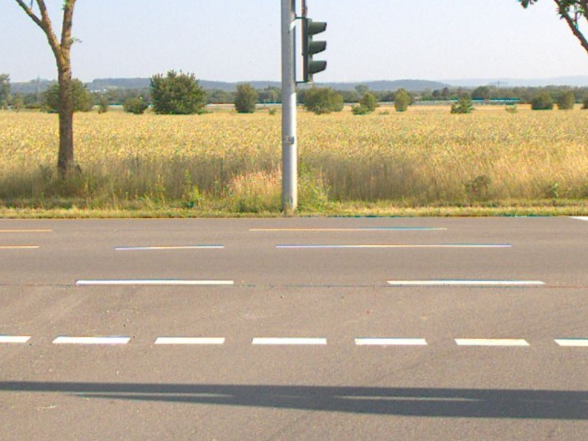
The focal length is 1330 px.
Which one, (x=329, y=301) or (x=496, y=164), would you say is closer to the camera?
(x=329, y=301)

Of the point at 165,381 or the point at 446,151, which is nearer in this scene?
the point at 165,381

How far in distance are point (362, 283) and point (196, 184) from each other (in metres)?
21.3

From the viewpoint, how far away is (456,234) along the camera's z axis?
61.6 ft

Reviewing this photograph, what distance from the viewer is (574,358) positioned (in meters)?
8.57

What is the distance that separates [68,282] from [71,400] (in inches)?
211

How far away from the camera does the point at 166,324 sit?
10.0 metres

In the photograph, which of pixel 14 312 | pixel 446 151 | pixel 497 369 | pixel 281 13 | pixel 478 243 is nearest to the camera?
pixel 497 369

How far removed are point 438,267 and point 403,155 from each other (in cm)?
2571

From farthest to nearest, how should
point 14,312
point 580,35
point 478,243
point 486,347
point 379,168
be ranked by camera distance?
point 379,168
point 580,35
point 478,243
point 14,312
point 486,347

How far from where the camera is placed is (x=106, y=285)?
1251 centimetres

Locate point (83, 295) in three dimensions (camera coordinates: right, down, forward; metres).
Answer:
(-1.83, 0.62, 11.67)

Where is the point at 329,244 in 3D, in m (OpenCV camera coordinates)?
(0.46, 0.29, 17.15)

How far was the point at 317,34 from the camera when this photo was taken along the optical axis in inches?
997

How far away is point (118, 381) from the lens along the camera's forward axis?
7840mm

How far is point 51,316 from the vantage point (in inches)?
409

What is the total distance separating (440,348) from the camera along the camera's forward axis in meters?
8.92

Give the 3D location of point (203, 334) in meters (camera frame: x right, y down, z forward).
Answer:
(-0.64, 0.77, 9.55)

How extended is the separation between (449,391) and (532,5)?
31.7 m

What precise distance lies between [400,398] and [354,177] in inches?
1164

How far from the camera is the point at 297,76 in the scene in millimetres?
24943

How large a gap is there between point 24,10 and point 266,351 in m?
25.6
